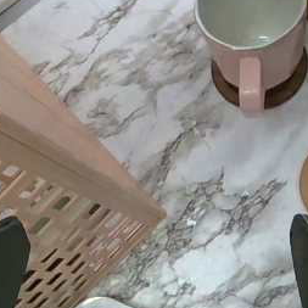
Which is further into the scene, the spot at (31,187) or the spot at (239,172)?
A) the spot at (31,187) B) the spot at (239,172)
B) the spot at (239,172)
Work out how far the spot at (169,276) is from the camera's viewpoint.
A) 0.86 m B) 0.42 m C) 0.21 m
B) 0.42 m
Find the distance between the spot at (284,118) and the camera.
A) 0.86 m B) 1.72 m C) 0.43 m D) 3.44 m
C) 0.43 m
